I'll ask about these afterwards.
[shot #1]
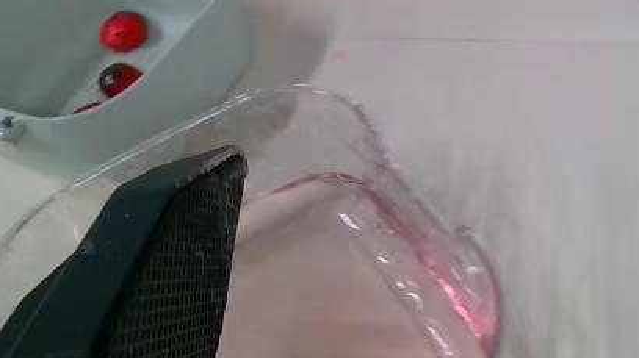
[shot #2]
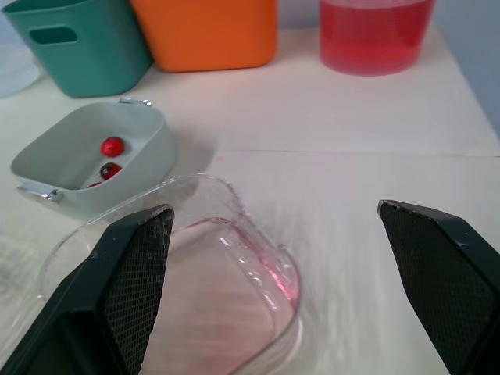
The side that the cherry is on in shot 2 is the left.
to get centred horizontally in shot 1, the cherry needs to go right.
